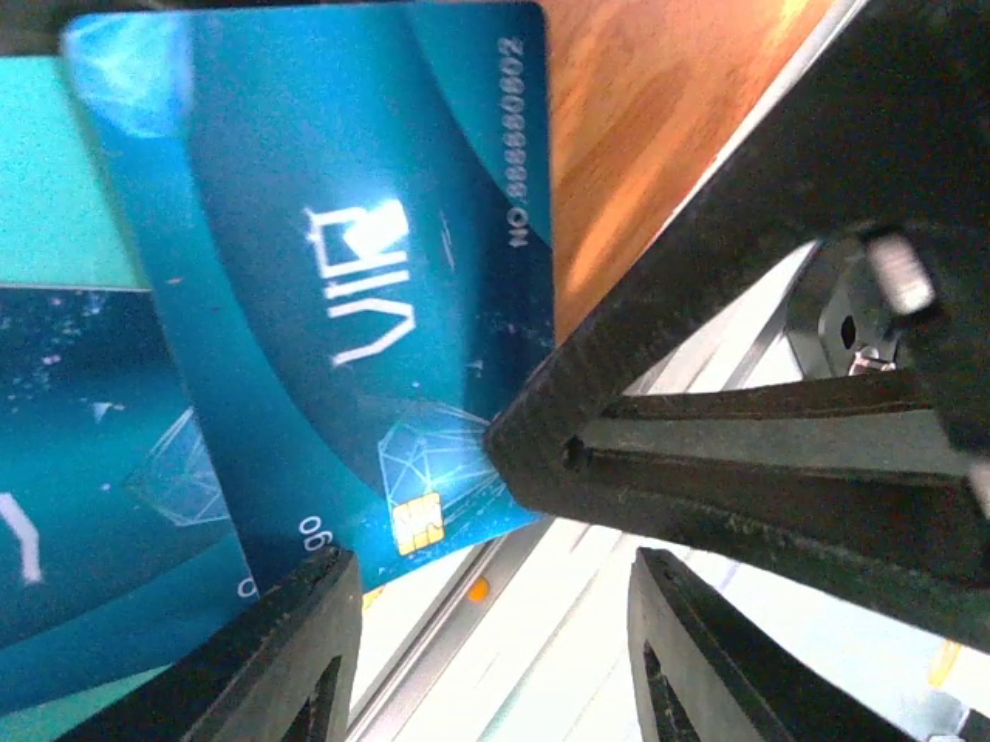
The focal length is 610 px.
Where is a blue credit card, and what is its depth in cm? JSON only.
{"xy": [328, 173], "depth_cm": 7.7}
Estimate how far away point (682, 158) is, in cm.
12.0
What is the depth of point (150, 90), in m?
0.064
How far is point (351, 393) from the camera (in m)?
0.088
